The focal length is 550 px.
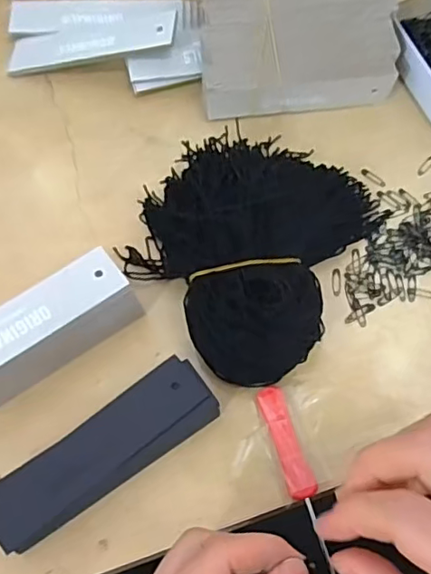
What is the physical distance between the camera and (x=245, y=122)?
414 millimetres

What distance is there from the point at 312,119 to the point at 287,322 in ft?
0.595

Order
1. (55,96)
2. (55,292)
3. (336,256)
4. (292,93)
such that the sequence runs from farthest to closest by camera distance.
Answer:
(55,96) > (292,93) > (336,256) > (55,292)

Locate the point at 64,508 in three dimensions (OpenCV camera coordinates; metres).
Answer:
(-0.076, 0.114, 0.276)

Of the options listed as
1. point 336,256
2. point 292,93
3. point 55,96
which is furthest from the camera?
point 55,96

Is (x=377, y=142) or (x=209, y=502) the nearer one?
(x=209, y=502)

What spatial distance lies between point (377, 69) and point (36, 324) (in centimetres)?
28.0

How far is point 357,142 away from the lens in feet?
1.328

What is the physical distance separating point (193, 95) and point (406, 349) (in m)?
0.238

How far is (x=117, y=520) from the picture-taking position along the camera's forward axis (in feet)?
0.936

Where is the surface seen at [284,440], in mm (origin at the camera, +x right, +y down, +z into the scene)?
(39, 86, 294)

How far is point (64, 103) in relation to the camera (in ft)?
1.441

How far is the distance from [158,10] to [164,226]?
19.1 centimetres

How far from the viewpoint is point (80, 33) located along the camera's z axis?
452mm

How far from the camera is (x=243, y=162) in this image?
0.360m

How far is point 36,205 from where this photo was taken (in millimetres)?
395

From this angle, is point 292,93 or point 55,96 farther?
point 55,96

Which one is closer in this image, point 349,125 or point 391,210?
point 391,210

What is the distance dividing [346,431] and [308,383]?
0.036 metres

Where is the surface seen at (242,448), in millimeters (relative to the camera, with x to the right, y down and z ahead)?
(15, 91, 297)

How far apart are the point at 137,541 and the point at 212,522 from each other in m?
0.041

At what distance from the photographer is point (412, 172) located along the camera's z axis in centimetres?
38.7

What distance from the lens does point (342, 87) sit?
15.83 inches
